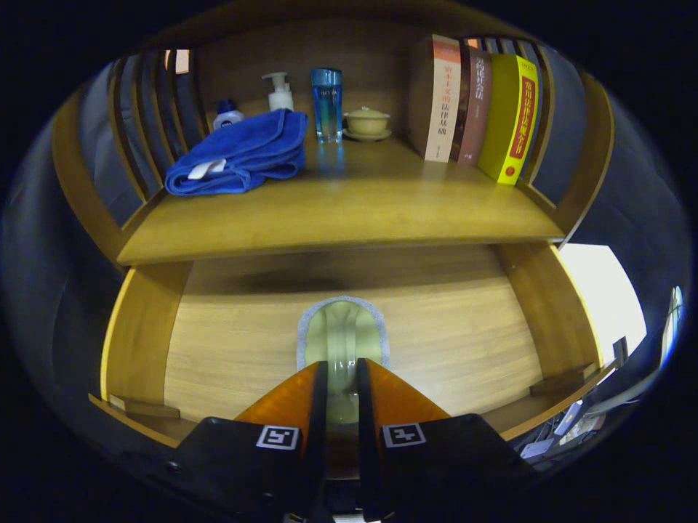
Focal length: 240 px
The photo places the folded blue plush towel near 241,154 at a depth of 243 mm.
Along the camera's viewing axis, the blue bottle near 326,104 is 340 mm out.
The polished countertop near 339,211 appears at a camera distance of 229 mm.
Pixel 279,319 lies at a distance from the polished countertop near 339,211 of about 175 mm.
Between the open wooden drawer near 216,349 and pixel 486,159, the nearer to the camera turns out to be the open wooden drawer near 216,349.
